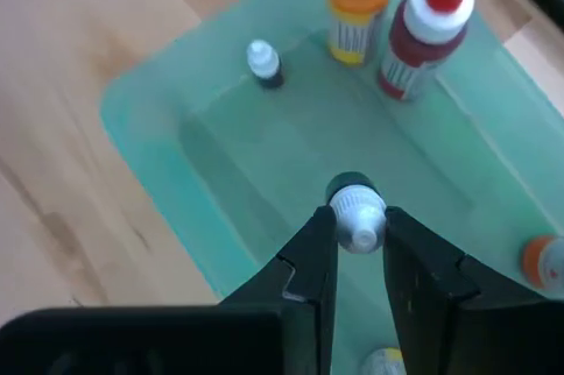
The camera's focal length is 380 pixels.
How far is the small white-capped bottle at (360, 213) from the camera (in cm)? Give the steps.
True size ≈ 1.3 cm
Opposite edges: (336, 213), (383, 213)
Apparent size = 383 − 336 = 47 px
Depth = focal length × true size / apparent size = 380 × 1.3 / 47 = 10.5 cm
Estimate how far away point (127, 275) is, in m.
0.24
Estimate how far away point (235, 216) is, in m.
0.24
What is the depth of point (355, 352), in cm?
23.1
